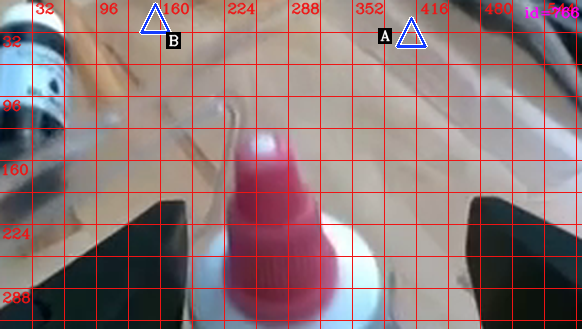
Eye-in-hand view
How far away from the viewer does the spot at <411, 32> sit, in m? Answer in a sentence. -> It's roughly 0.307 m from the lens.
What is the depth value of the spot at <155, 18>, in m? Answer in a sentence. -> Its depth is about 0.332 m.
